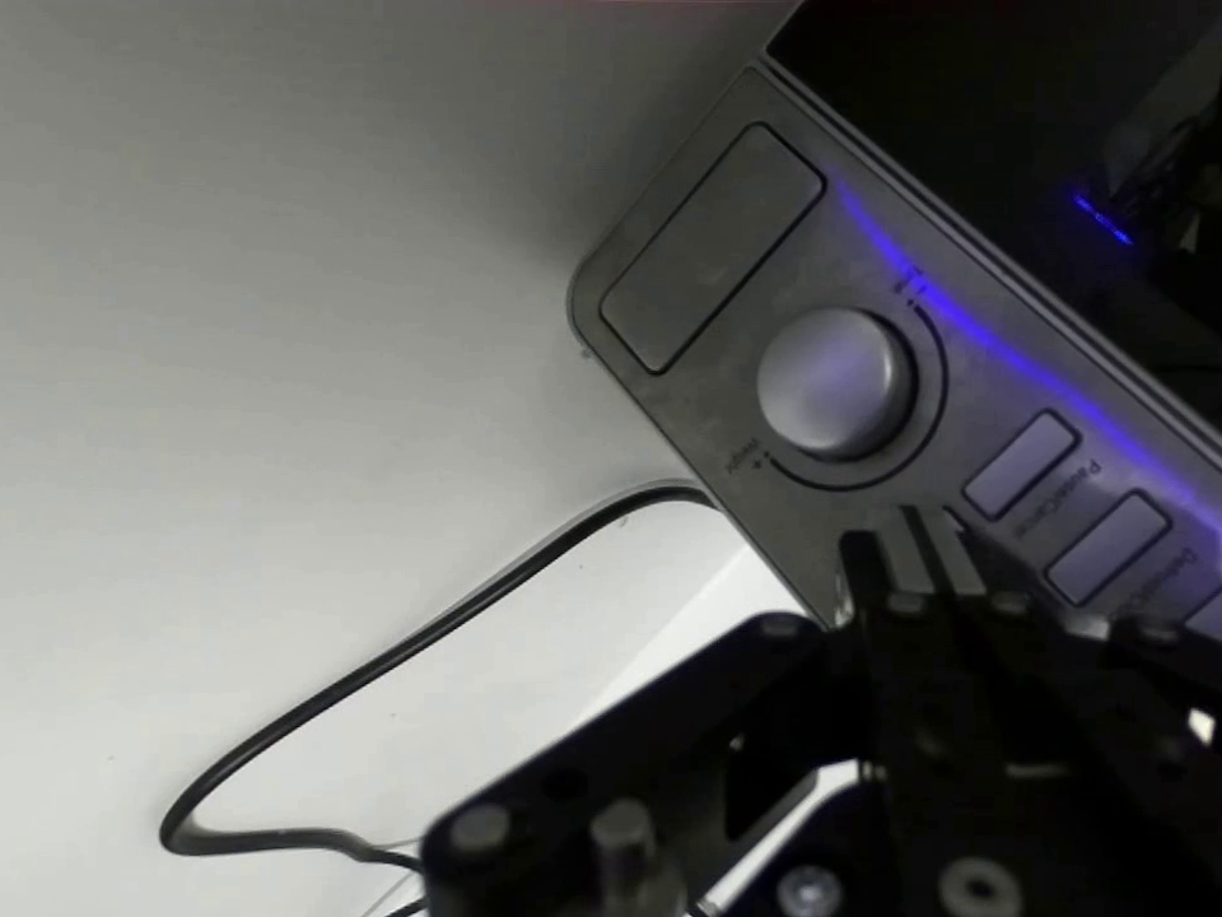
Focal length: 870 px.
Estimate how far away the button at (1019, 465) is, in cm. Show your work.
Real size ≈ 2.3 cm
Edges: (975, 509), (1063, 423)
Apparent size = √((1063 - 975)² + (509 - 423)²) = 123 px
Distance = focal length · real size / apparent size = 870 · 2.3 / 123 = 16.3 cm
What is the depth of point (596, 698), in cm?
54.7
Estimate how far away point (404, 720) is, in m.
0.387
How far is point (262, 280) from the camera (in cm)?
17.9
